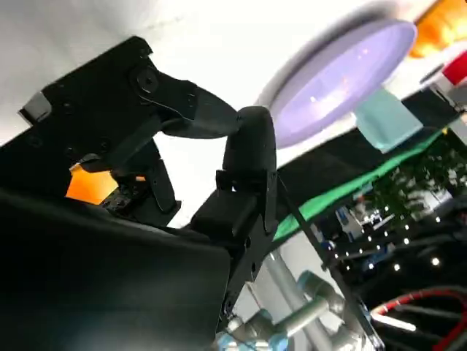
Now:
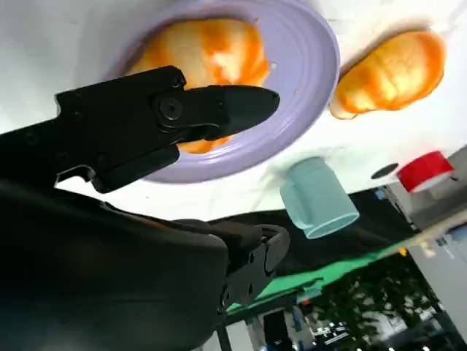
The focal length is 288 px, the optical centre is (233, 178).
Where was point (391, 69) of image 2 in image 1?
[454, 21]
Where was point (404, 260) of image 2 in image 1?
[444, 136]
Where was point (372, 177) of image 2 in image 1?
[421, 81]
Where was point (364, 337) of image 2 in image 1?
[411, 214]
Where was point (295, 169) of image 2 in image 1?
[364, 102]
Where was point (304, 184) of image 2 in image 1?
[375, 113]
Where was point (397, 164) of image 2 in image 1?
[443, 64]
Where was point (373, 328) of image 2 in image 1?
[420, 205]
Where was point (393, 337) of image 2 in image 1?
[439, 208]
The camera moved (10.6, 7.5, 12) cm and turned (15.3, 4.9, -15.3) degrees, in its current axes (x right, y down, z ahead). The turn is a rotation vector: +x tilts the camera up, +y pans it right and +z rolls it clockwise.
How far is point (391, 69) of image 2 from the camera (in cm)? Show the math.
Match in image 1: (454, 21)
Lens distortion: small
With the camera's turn undone = (454, 21) rotated by (-15.3, -4.9, 15.3) degrees = (423, 166)
Disparity in y = 166 - 69 = 97 px
Pixels from centre = 166 - 178 = -12 px
Depth = (focal length × move down - pixels from centre × move ahead) / disparity = (288 × 7.5 - (-12) × 12) / 97 = (2160 - (-144)) / 97 = 2304 / 97 = 23.8 cm
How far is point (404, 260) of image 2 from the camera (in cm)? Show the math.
Match in image 1: (444, 136)
Lens distortion: small
With the camera's turn undone = (444, 136) rotated by (-15.3, -4.9, 15.3) degrees = (406, 265)
Disparity in y = 265 - 260 = 5 px, too small to triangulate
Depth ≈ 397.2 cm
